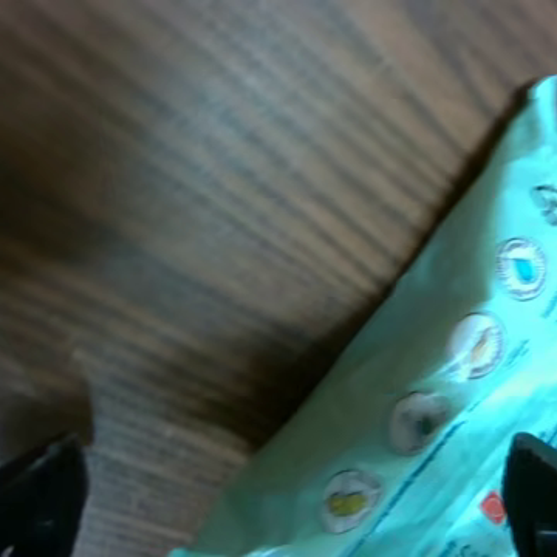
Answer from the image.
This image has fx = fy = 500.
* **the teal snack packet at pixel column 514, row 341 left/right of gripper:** right
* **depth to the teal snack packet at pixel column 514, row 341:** 10.3 cm
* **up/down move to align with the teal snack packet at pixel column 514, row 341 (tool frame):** 1.6 cm up
